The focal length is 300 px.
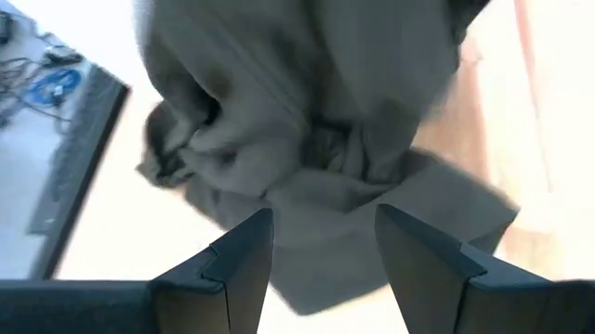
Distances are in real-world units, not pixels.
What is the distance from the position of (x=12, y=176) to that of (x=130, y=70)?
1782 millimetres

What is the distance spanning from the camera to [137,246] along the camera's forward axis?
0.391 meters

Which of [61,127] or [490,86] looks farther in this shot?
[61,127]

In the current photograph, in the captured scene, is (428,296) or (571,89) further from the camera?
(571,89)

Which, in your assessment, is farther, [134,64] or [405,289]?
[134,64]

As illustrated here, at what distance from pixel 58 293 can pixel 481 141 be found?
1.276 ft

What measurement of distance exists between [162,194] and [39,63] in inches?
88.15

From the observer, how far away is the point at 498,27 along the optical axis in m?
0.392

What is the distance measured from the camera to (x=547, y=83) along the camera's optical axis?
0.349 m

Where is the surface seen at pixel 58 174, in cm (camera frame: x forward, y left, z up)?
(64.8, 52.6, -1.1)

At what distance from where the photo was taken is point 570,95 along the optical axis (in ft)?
1.108

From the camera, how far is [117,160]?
45.8 centimetres

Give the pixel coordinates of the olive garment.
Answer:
(307,122)

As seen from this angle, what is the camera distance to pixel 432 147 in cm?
35.2

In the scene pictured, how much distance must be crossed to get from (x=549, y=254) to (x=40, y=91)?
95.14 inches

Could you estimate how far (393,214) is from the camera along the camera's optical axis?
3.80 inches

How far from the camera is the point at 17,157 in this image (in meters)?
1.649

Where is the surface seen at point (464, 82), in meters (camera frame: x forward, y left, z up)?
(0.375, -0.206, 0.110)
